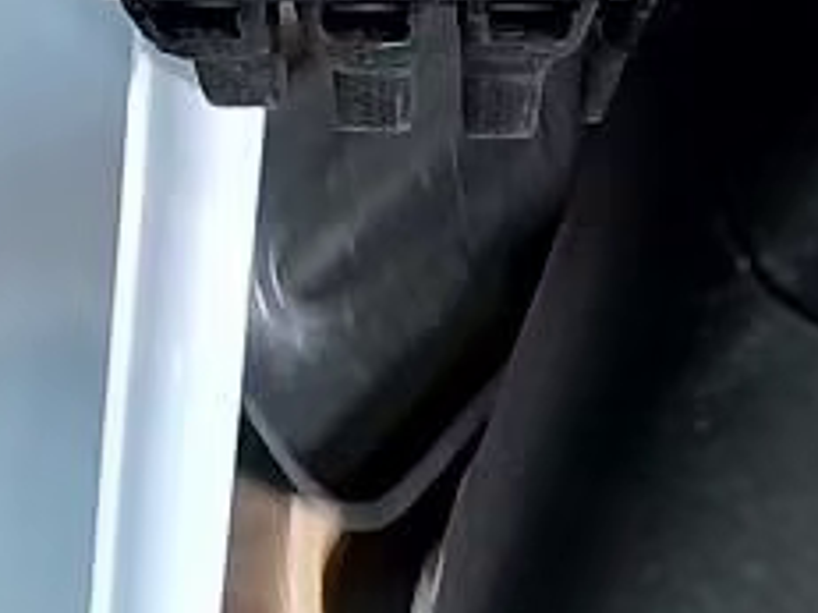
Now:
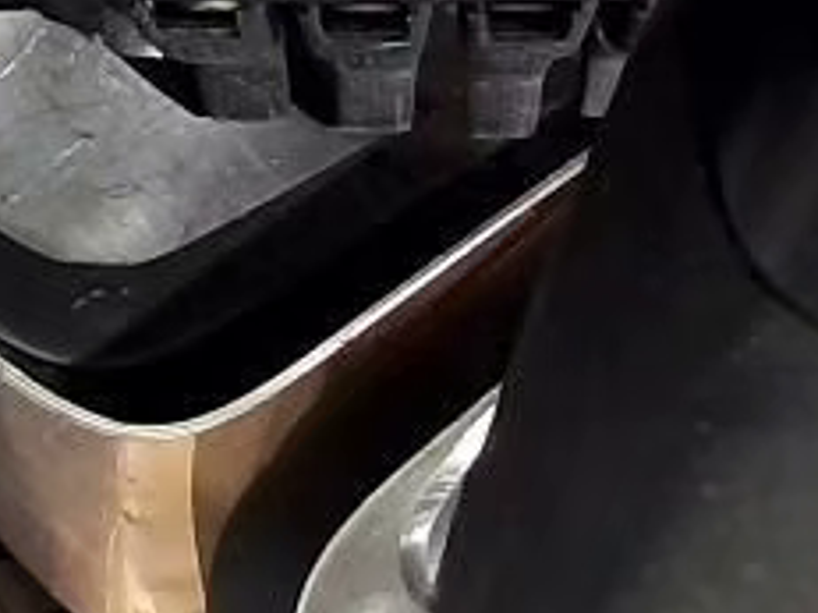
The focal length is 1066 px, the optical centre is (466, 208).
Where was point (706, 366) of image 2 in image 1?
on the gripper
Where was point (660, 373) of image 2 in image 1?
on the gripper
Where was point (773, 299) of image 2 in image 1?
on the gripper
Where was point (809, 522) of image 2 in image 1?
on the gripper
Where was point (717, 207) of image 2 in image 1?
on the gripper
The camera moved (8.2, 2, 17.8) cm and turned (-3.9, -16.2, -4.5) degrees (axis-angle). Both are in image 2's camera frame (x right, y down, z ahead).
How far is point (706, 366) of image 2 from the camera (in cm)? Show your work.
Same point in image 1: it moves with the camera, so can't triangulate
Depth: about 5.8 cm
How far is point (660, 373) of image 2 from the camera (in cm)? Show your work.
Same point in image 1: it moves with the camera, so can't triangulate
Depth: about 6.0 cm
